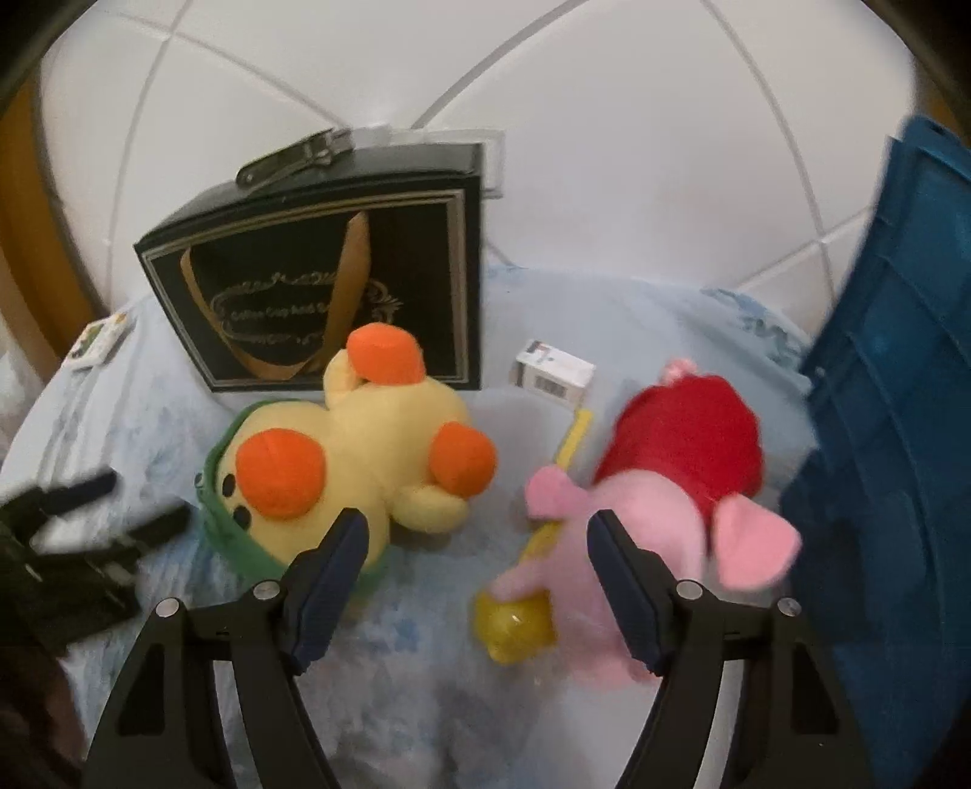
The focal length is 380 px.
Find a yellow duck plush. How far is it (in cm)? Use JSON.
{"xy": [365, 456], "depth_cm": 17.8}
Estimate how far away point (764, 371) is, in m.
0.323
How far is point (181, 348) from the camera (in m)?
0.362
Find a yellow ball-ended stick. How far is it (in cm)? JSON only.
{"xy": [516, 626], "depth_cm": 15.5}
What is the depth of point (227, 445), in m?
0.161
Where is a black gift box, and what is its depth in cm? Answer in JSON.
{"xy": [340, 274], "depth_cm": 20.3}
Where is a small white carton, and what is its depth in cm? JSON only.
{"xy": [556, 371], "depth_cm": 28.8}
